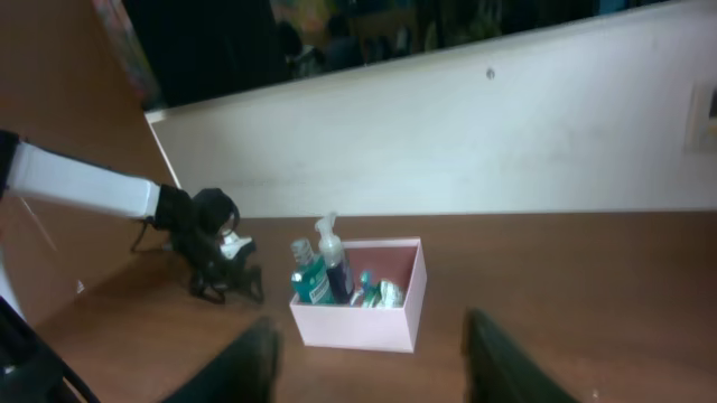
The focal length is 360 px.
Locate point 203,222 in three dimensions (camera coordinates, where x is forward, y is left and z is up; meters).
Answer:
(0.632, 0.265, -0.038)

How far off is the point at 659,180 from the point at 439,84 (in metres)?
0.482

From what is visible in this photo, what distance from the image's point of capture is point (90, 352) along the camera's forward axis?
751mm

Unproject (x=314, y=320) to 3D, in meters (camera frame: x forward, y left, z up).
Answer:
(0.589, 0.066, -0.195)

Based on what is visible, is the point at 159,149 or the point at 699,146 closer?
the point at 699,146

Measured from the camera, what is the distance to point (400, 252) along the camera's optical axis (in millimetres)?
709

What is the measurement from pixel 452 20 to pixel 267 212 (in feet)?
2.525

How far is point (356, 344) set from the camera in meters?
0.590

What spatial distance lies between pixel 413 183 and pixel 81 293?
0.958 m

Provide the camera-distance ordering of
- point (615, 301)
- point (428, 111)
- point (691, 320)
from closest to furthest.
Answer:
point (691, 320) < point (615, 301) < point (428, 111)

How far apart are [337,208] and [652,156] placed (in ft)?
2.428

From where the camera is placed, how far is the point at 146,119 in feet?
3.960

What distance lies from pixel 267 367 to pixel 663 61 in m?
0.841

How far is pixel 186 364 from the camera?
2.141ft

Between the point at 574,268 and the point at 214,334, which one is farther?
the point at 214,334

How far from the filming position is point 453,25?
0.777m

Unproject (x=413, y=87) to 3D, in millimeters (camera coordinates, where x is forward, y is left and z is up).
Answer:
(829, -134, 257)

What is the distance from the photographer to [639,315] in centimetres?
53.3

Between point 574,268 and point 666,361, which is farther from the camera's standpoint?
point 574,268

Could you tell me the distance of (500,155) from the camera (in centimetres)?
82.1

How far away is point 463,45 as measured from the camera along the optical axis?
0.765 metres

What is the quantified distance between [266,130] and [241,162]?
15.9 centimetres

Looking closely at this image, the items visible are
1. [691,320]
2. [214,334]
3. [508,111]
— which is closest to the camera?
[691,320]
